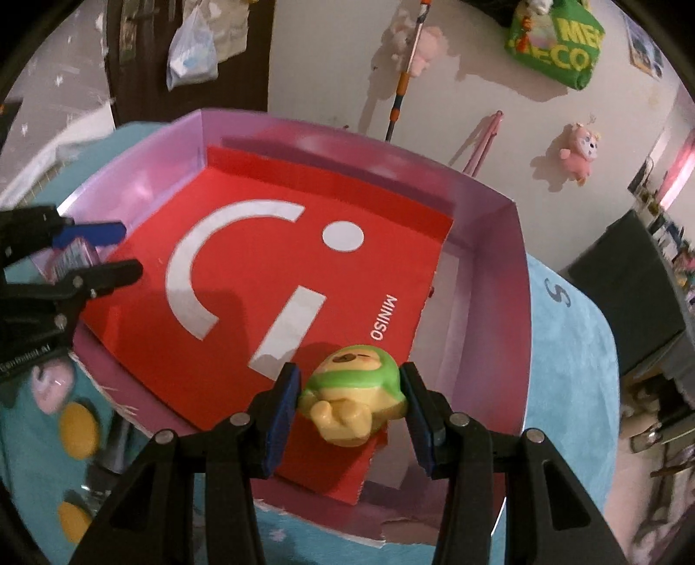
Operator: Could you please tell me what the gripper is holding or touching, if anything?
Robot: A small yellow and green figurine
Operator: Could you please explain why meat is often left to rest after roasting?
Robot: Resting helps the meat keep more of its juices when it is cut.
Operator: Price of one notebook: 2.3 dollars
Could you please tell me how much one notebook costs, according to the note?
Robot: 2.3 dollars
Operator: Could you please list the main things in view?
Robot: Gripper jaws, figurine, pink box, red MINISO bag or sheet, blue table surface, hanging plush toys, green bag
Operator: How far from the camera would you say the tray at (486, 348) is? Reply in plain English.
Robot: Measured from the camera, the tray at (486, 348) is 13.8 cm away.
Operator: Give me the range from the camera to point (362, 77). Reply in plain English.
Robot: In camera coordinates, point (362, 77) has a depth of 82.6 cm.
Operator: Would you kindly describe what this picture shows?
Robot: A black gripper holds a small yellow and green figurine over a pink box with a red bag or sheet inside, in a room with plush toys hanging on the wall.
